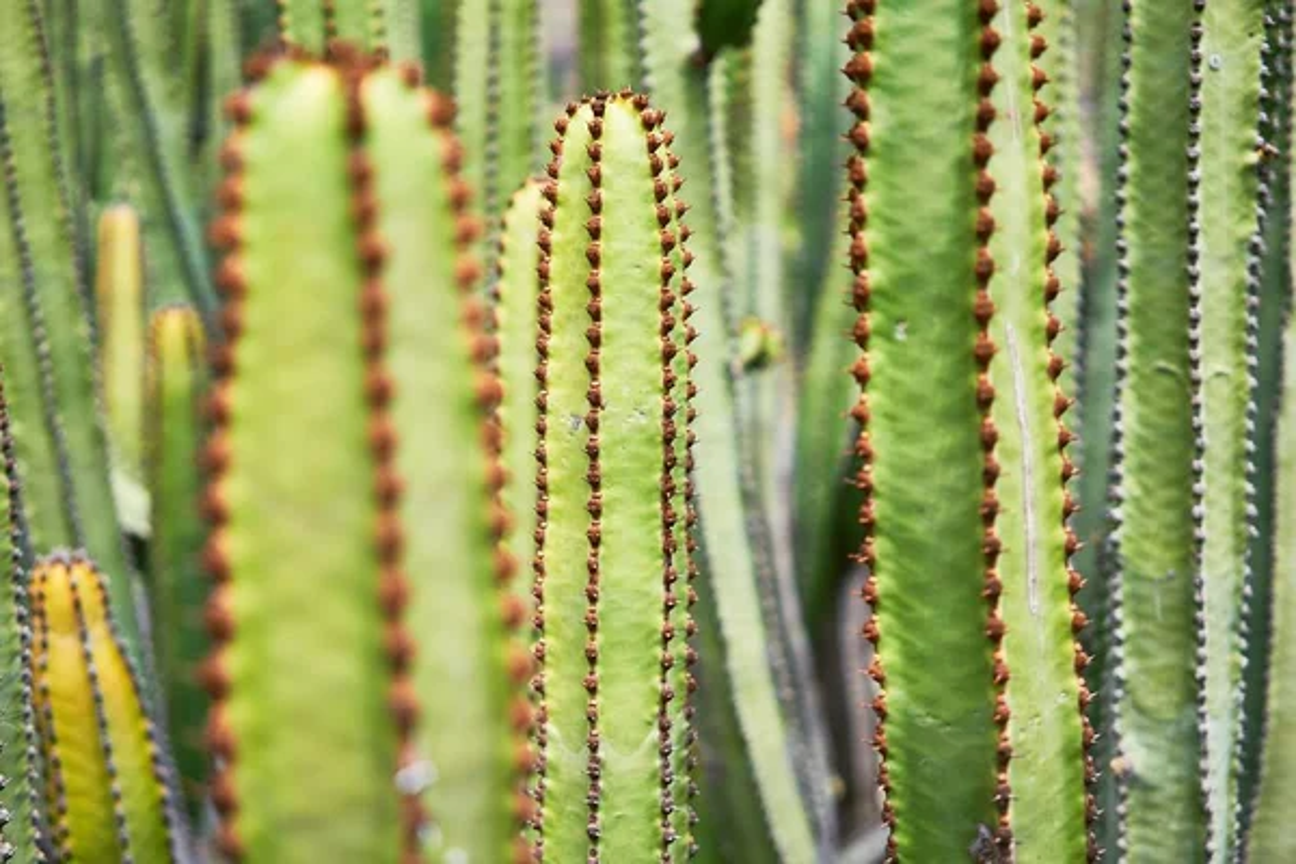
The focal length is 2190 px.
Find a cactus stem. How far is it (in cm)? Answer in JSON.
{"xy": [385, 461], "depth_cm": 53.0}
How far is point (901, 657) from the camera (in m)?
0.782
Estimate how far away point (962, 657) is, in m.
0.765
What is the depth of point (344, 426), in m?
0.534
